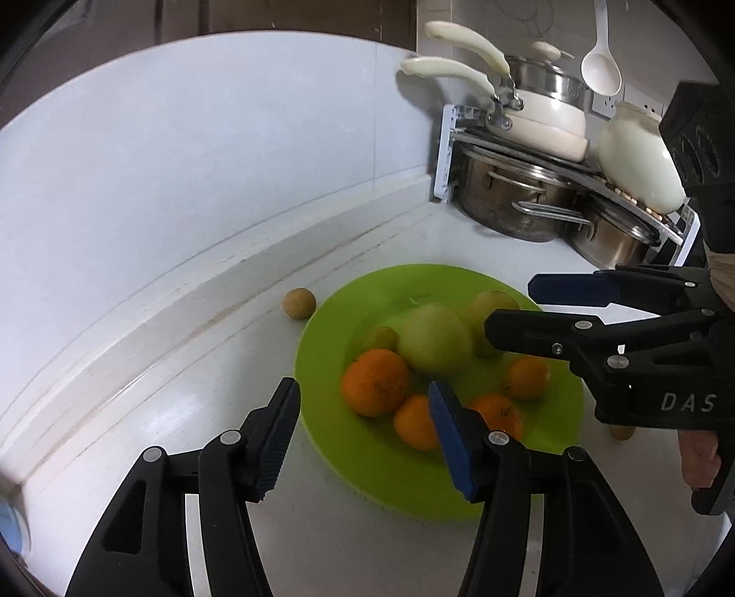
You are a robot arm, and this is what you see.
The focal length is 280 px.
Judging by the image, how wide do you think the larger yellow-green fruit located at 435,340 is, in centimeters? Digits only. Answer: 4.9
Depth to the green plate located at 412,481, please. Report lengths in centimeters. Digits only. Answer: 13.4
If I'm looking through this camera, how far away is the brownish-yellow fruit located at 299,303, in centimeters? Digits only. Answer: 22.9
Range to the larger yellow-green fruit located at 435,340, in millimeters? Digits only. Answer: 170
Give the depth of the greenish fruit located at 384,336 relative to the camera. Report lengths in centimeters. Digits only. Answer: 19.4
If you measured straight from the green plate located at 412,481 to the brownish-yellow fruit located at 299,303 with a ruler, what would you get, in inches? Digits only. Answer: 6.3
